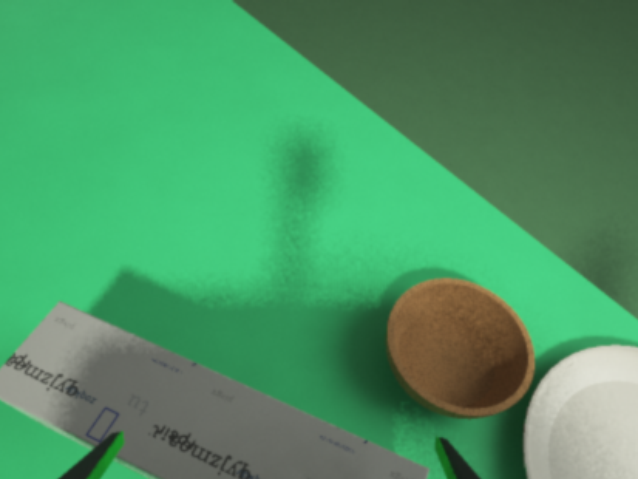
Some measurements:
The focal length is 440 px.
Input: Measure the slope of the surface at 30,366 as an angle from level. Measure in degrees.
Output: 0 deg
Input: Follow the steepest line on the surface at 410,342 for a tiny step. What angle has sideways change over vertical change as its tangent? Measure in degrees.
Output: 89 deg
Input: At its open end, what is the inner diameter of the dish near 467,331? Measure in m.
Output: 0.074 metres
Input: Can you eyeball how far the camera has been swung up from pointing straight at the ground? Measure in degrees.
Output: 38 deg
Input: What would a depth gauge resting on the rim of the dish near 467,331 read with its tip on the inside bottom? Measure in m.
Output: 0.025 metres
